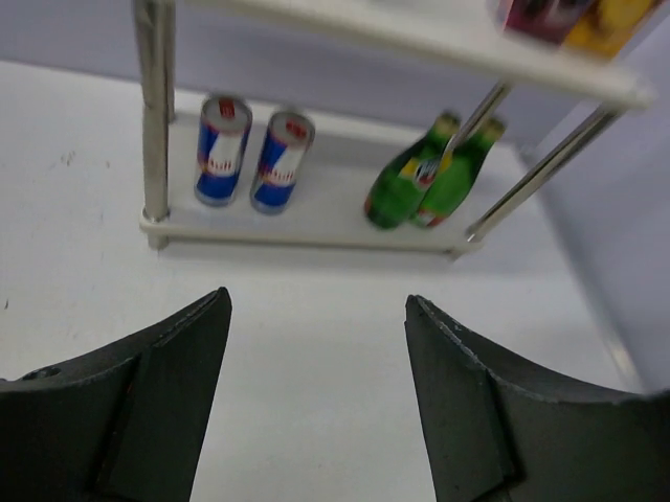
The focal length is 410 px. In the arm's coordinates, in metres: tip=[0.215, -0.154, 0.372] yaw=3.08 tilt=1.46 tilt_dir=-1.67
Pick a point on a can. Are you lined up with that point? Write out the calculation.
Can: at (226, 114)
Where the gripper would land if lowered vertically: (210, 440)
Error right in the image ≈ -0.053 m (measured parallel to the ground, though from here the point appears right of the landing spot)
Error up in the image ≈ 0.280 m
Image right, in the arm's axes = (cos(yaw), sin(yaw)) = (cos(3.08), sin(3.08)) = (-0.998, 0.062)
Image up, in the arm's axes = (-sin(yaw), cos(yaw)) = (-0.062, -0.998)
Move = error right × image right + error up × image up = -0.053 × (-0.998, 0.062) + 0.280 × (-0.062, -0.998) = (0.036, -0.283) m
Target = tip + move = (0.215, -0.154) + (0.036, -0.283) = (0.251, -0.437) m
Distance to move = √(0.036² + (-0.283)²) = 0.285 m
Lined up (within 0.02 m)? 0.285 ≥ 0.02, so no
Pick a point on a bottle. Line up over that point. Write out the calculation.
Bottle: at (401, 185)
Where the gripper would land if lowered vertically: (210, 440)
Error right in the image ≈ 0.167 m
Error up in the image ≈ 0.283 m
Image right, in the arm's axes = (cos(yaw), sin(yaw)) = (cos(3.08), sin(3.08)) = (-0.998, 0.062)
Image up, in the arm's axes = (-sin(yaw), cos(yaw)) = (-0.062, -0.998)
Move = error right × image right + error up × image up = 0.167 × (-0.998, 0.062) + 0.283 × (-0.062, -0.998) = (-0.184, -0.272) m
Target = tip + move = (0.215, -0.154) + (-0.184, -0.272) = (0.031, -0.426) m
Distance to move = √((-0.184)² + (-0.272)²) = 0.328 m
Lined up before moving (within 0.02 m)? 0.328 ≥ 0.02, so no
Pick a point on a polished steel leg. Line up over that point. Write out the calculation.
Polished steel leg: at (601, 117)
Where the gripper would land if lowered vertically: (210, 440)
Error right in the image ≈ 0.318 m
Error up in the image ≈ 0.291 m
Image right, in the arm's axes = (cos(yaw), sin(yaw)) = (cos(3.08), sin(3.08)) = (-0.998, 0.062)
Image up, in the arm's axes = (-sin(yaw), cos(yaw)) = (-0.062, -0.998)
Move = error right × image right + error up × image up = 0.318 × (-0.998, 0.062) + 0.291 × (-0.062, -0.998) = (-0.335, -0.271) m
Target = tip + move = (0.215, -0.154) + (-0.335, -0.271) = (-0.120, -0.425) m
Distance to move = √((-0.335)² + (-0.271)²) = 0.431 m
Lined up before moving (within 0.02 m)? 0.431 ≥ 0.02, so no
